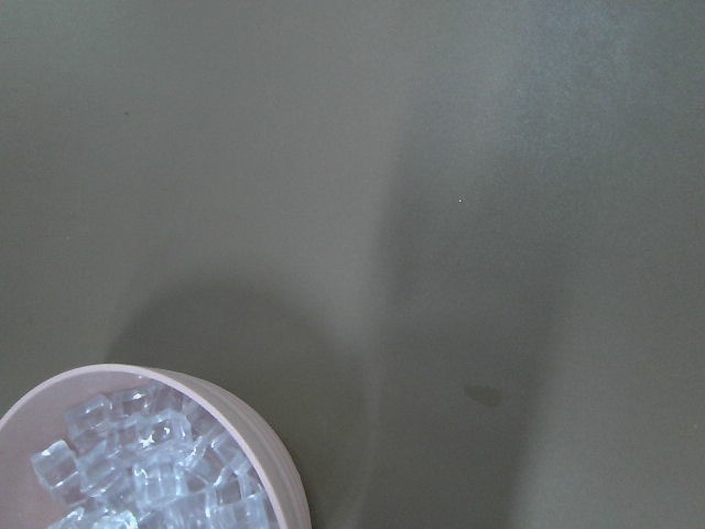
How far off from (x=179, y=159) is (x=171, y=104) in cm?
4.3

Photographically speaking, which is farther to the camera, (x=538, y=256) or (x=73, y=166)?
(x=73, y=166)

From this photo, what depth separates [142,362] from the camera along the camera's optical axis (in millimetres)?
366

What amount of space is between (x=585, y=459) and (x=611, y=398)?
0.04 meters

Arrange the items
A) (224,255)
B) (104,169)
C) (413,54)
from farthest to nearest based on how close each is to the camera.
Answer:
1. (104,169)
2. (224,255)
3. (413,54)

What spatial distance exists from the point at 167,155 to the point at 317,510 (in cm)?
26.6

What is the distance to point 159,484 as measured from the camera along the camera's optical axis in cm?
28.4

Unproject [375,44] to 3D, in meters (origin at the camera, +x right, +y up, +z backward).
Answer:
(0.014, 0.144, -0.336)

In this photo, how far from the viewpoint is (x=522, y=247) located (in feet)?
0.98

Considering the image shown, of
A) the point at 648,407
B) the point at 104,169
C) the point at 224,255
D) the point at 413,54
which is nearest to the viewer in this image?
the point at 648,407

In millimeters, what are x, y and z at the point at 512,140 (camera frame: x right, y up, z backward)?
(95, 74, -306)

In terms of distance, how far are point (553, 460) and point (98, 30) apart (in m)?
0.45

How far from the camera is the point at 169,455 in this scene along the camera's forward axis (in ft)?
0.94

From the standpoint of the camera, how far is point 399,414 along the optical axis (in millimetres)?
312

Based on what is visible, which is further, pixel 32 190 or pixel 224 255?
pixel 32 190

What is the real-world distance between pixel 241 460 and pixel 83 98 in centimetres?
30.8

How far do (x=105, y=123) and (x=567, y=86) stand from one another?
1.086 feet

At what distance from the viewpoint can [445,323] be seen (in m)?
0.31

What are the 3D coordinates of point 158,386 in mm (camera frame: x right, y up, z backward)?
(-116, -73, -302)

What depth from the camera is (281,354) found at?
13.25 inches

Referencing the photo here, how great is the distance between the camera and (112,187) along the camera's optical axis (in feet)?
1.26

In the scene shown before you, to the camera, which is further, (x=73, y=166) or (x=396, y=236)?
(x=73, y=166)

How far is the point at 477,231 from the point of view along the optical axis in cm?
30.8
